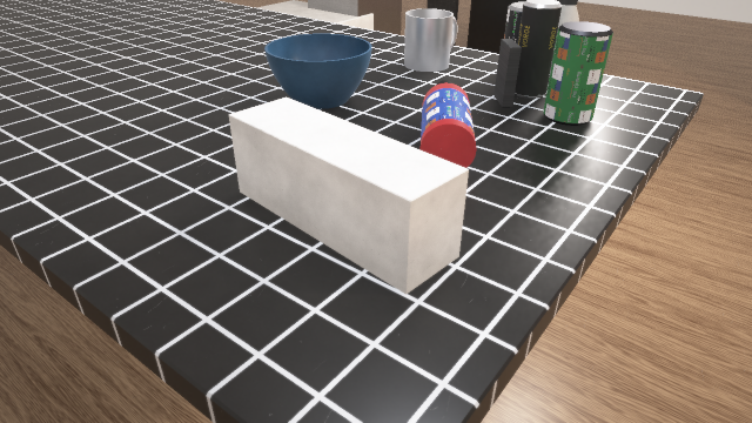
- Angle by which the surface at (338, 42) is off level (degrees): 80 degrees
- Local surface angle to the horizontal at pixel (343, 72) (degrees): 76 degrees
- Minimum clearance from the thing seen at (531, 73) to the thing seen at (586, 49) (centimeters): 4 centimetres
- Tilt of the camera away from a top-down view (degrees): 58 degrees
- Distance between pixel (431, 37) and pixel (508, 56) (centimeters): 19 centimetres
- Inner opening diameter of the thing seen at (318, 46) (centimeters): 14 centimetres
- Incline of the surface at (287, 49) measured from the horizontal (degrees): 76 degrees
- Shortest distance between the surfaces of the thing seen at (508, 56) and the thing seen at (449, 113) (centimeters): 7 centimetres
